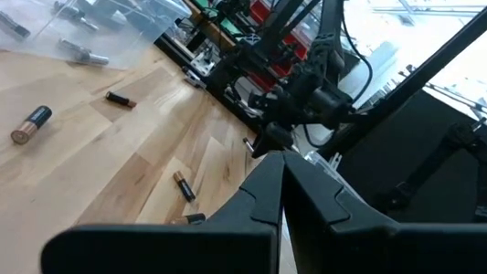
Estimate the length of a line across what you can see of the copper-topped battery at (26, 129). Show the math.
Actual span ≈ 4.8 cm
Opposite edges: (14, 142), (49, 107)
Apparent span = sqrt((49 - 14)^2 + (142 - 107)^2) = 49 px
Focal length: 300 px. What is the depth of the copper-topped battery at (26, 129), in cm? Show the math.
Depth = focal length * actual span / apparent span = 300 * 4.8 / 49 = 29.4 cm
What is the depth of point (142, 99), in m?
0.49
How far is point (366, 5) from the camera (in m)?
5.24
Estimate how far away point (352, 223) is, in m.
0.06
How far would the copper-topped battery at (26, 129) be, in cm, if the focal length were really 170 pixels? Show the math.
Depth = focal length * actual span / apparent span = 170 * 4.8 / 49 = 16.7 cm
